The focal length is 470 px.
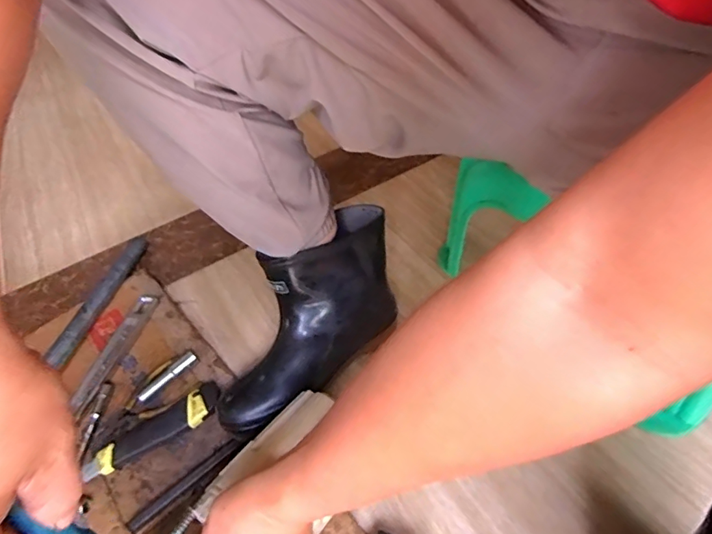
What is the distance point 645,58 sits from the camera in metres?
0.25

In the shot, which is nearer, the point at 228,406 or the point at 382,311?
the point at 228,406

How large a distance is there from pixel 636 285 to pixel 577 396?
0.05 metres

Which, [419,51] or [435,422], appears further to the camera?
[419,51]

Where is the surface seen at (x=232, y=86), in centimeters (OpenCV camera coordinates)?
(-8.8, -12.9, 33.7)

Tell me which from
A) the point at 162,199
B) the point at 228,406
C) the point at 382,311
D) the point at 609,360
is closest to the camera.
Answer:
the point at 609,360

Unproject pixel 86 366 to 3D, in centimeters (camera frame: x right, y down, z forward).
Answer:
(-36.0, 13.3, 63.2)

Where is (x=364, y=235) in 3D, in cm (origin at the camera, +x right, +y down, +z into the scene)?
(1.0, -3.5, 51.8)

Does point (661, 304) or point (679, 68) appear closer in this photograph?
point (661, 304)

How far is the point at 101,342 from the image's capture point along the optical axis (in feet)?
2.12

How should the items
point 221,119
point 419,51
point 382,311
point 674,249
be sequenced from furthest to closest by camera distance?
point 382,311, point 221,119, point 419,51, point 674,249

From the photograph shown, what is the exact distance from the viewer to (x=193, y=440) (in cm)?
53.5

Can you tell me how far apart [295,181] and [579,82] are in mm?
244

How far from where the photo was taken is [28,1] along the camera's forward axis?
0.695ft

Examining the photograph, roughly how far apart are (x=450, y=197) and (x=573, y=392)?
0.61 metres

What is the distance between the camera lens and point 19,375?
0.20m

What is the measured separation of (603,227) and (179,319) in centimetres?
60.7

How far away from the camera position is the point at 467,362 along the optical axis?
20.6 centimetres

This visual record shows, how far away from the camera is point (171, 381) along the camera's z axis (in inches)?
23.12

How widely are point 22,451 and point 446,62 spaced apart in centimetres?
30.9

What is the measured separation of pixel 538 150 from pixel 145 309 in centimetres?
56.7

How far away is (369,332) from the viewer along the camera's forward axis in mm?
566

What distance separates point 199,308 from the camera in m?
0.68
